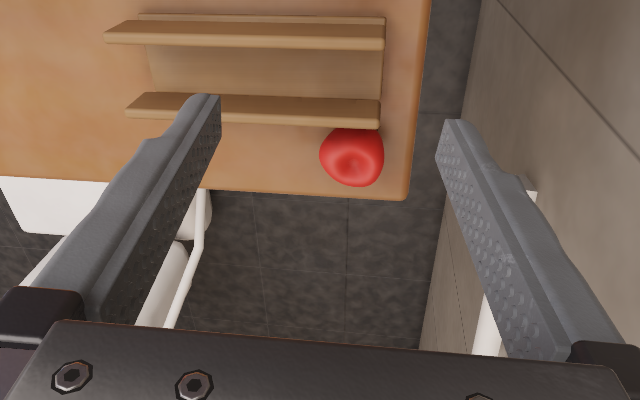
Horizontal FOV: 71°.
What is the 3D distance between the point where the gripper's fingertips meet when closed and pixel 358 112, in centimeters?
14.2

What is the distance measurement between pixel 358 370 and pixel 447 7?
1077mm

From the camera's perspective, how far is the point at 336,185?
39.6cm

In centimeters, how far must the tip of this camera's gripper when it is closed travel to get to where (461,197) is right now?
5.6

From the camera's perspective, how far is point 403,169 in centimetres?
37.8

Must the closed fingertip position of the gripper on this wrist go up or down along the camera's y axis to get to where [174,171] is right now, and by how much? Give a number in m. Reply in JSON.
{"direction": "down", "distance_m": 0.020}

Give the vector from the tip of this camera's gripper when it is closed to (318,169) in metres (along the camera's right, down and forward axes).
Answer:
(-0.006, 0.000, 0.222)

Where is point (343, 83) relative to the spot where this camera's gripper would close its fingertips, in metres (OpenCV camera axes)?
(0.013, -0.060, 0.167)

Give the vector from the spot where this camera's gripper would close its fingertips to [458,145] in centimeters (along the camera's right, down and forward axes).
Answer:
(4.1, 0.9, -2.1)

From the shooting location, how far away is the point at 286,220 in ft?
4.632

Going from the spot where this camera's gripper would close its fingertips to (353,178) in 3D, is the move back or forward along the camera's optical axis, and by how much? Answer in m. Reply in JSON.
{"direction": "forward", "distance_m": 0.169}

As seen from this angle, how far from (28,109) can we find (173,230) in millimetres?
362

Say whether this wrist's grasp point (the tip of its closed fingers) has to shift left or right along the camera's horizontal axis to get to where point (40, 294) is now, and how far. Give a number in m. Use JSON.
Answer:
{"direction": "left", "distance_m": 0.051}

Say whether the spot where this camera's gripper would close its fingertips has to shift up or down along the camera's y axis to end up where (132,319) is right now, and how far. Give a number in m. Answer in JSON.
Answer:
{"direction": "down", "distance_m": 0.052}

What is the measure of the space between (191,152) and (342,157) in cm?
20.5

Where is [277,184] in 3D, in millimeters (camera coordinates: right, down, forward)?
(-38, -14, 403)

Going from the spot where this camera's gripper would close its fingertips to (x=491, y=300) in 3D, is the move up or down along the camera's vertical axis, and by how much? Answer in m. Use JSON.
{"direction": "down", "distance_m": 0.051}

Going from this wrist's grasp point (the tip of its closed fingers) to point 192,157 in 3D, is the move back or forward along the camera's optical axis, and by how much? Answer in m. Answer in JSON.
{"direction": "back", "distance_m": 0.036}

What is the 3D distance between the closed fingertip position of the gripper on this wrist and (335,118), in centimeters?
13.4

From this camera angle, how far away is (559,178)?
0.513 meters
